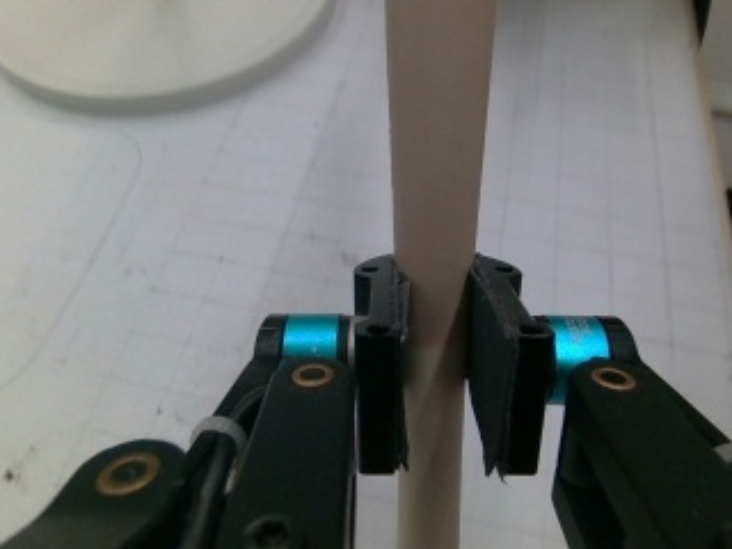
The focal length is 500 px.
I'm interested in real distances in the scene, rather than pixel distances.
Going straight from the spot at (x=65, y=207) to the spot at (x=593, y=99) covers 0.278 meters.
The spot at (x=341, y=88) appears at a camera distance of 0.282 meters.
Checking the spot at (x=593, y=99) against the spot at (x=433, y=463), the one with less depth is the spot at (x=433, y=463).
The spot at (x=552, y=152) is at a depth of 0.249 meters.
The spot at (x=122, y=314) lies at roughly 0.206 meters from the camera.
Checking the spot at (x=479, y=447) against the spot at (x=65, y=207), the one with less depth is the spot at (x=479, y=447).
